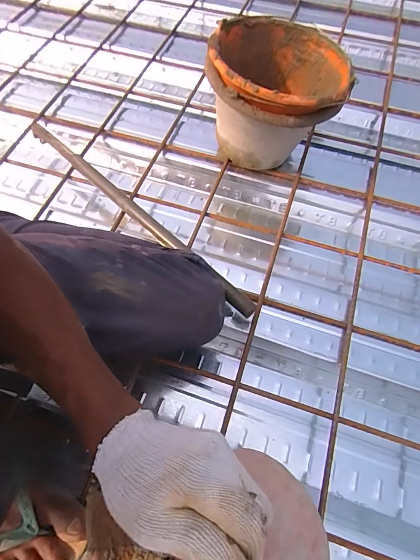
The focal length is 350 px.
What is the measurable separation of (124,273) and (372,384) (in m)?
0.420

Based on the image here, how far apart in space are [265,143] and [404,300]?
0.404 m

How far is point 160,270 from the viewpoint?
1.480ft

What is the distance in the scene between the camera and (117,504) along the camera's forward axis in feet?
0.807

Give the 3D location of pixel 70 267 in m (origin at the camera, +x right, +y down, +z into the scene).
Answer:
(-0.161, -0.015, 0.405)

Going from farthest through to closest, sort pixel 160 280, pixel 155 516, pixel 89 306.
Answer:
pixel 160 280 → pixel 89 306 → pixel 155 516

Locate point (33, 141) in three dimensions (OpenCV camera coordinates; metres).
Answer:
(-0.415, -0.326, 0.827)

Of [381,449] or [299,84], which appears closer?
[381,449]

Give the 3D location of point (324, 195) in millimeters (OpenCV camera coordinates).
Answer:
(234, -172, 718)

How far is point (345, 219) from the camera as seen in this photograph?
71.7cm

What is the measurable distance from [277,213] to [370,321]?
29.4cm

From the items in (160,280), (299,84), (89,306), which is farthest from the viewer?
(299,84)

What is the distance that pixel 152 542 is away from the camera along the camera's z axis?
22.8 cm

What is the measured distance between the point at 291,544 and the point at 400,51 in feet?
3.899

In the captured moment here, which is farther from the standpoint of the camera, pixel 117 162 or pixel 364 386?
pixel 117 162

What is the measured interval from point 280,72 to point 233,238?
0.347 meters

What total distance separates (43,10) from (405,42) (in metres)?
1.031

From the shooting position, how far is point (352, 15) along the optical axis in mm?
1026

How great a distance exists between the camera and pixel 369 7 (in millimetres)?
1143

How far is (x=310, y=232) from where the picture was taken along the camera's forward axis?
73.8cm

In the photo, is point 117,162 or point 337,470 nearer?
point 337,470

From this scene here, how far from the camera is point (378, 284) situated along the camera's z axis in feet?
2.235

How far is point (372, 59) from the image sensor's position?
1.028 meters
